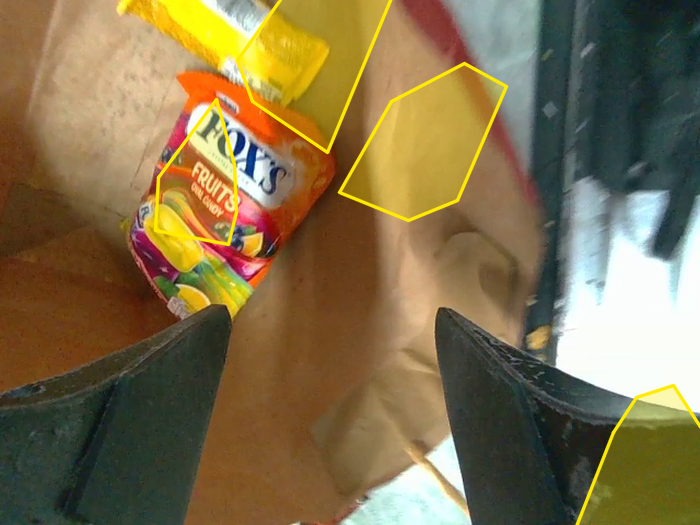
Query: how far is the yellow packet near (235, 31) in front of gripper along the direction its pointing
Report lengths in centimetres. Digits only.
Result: 18.6
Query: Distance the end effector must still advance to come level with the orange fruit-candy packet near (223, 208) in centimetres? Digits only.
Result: 11.5
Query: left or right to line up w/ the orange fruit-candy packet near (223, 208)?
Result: left
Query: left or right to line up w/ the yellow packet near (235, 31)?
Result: left
